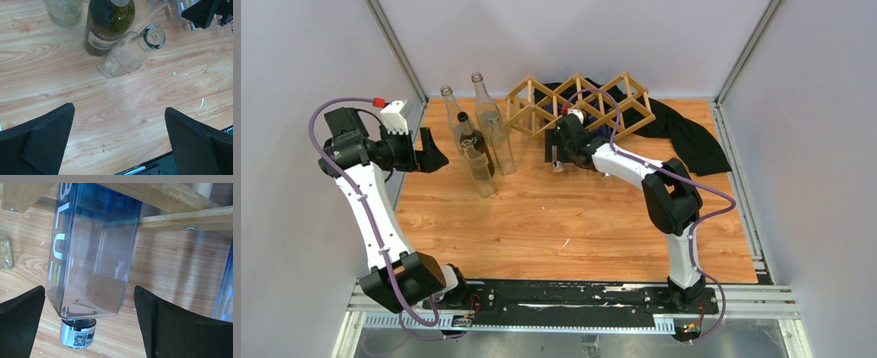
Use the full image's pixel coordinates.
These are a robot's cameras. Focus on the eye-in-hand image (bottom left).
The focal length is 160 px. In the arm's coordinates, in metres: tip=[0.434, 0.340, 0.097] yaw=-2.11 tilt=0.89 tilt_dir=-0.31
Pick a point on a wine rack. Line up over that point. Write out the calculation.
Wine rack: at (161, 195)
Where the gripper would land: (89, 290)
Offset right in the image ≈ 0.059 m
Offset up in the image ≈ 0.062 m
Image right, in the arm's axes = (cos(yaw), sin(yaw)) = (cos(-2.11), sin(-2.11)) = (-0.513, -0.858)
Image up, in the arm's axes = (-sin(yaw), cos(yaw)) = (0.858, -0.513)
Move = offset right · image right + offset up · image up = 0.059 · (-0.513, -0.858) + 0.062 · (0.858, -0.513) = (0.023, -0.082) m
Goal = tip + move = (0.434, 0.340) + (0.023, -0.082) = (0.457, 0.258) m
Distance to move = √(0.023² + (-0.082)²) = 0.085 m
Lined up before the move (within 0.02 m)? 0.085 ≥ 0.02, so no
